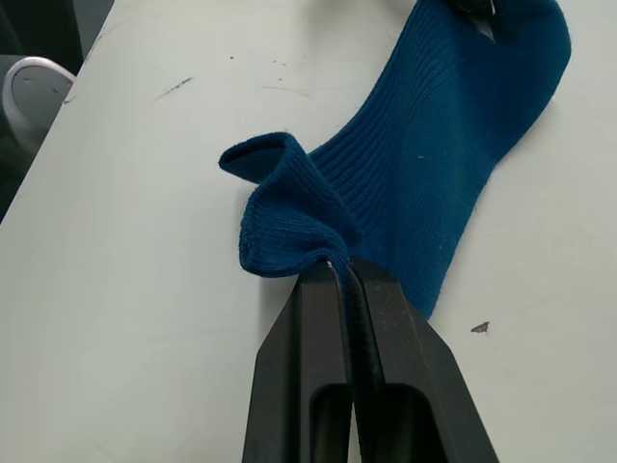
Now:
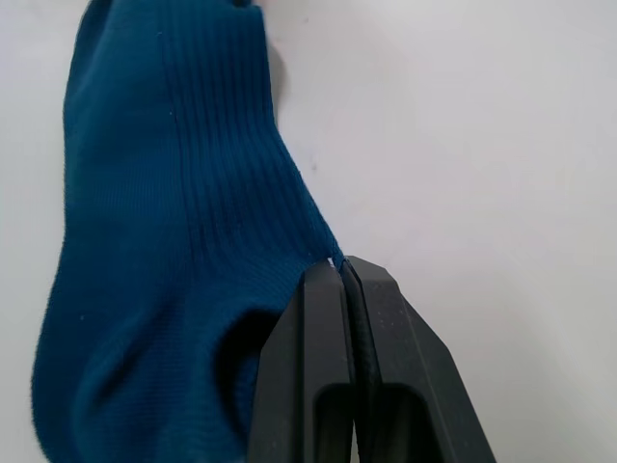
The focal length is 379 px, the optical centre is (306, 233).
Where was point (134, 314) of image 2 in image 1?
hidden
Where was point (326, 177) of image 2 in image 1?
[487, 219]
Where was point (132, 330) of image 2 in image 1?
hidden
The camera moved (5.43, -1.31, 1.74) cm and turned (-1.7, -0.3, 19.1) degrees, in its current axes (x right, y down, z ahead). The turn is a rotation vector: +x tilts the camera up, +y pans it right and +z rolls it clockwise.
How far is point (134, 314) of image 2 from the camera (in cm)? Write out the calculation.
Same point in image 1: hidden, so can't triangulate
Depth ≈ 9.6 cm
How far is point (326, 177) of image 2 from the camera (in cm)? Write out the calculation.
Same point in image 1: (487, 219)
Lens distortion: small
Corrected for the turn = (487, 219) rotated by (1.7, 0.3, -19.1) degrees = (474, 149)
Shift in x = 474 − 326 = 148 px
Pixels from centre = 474 − 306 = 168 px
Depth = (focal length × move right − pixels from centre × move ahead) ÷ shift = (379 × 5.43 − 168 × 1.74) ÷ 148 = (2057.97 − 292.32) ÷ 148 = 1765.65 ÷ 148 = 11.9 cm
